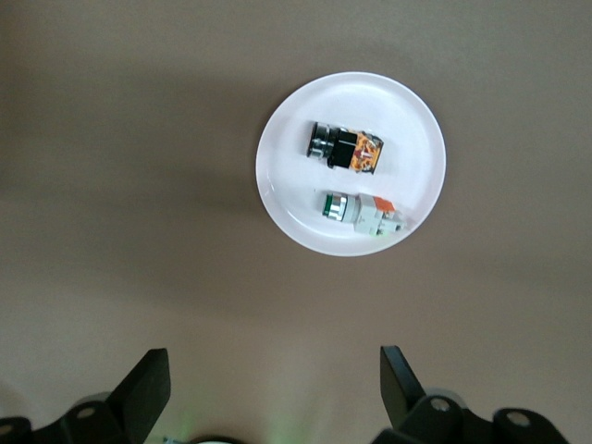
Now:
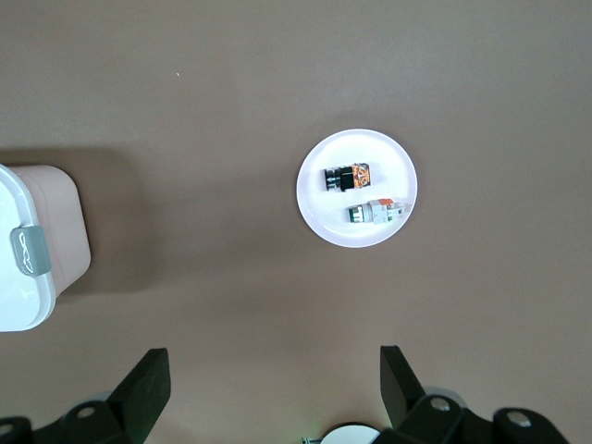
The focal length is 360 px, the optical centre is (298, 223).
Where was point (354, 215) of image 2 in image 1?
[332, 208]
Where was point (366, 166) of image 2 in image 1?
[379, 143]
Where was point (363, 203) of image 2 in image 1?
[351, 193]
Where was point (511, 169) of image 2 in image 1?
[565, 225]
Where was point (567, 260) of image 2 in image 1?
[564, 356]
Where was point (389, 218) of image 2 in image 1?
[379, 232]
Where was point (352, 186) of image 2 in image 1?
[347, 165]
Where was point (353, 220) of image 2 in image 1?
[328, 214]
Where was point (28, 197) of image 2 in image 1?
out of view
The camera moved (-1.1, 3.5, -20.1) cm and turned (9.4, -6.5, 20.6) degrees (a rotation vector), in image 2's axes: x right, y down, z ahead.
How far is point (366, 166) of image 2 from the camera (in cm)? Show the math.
In image 1: (379, 143)
Lens distortion: small
Corrected for the turn = (379, 143) rotated by (-9.4, 6.5, -20.6) degrees = (396, 170)
Shift in x = 396 - 366 = 30 px
Pixels from centre = 396 - 298 = 98 px
Depth = (focal length · move right - pixels from centre · move ahead) / shift = (360 · (-1.1) - 98 · (-20.1)) / 30 = (-396 - (-1969.8)) / 30 = 1573.8 / 30 = 52.5 cm
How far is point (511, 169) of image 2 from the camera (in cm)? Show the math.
In image 1: (565, 225)
Lens distortion: small
Corrected for the turn = (565, 225) rotated by (-9.4, 6.5, -20.6) degrees = (623, 175)
Shift in x = 623 - 511 = 112 px
Pixels from centre = 623 - 298 = 325 px
Depth = (focal length · move right - pixels from centre · move ahead) / shift = (360 · (-1.1) - 325 · (-20.1)) / 112 = (-396 - (-6532.5)) / 112 = 6136.5 / 112 = 54.8 cm
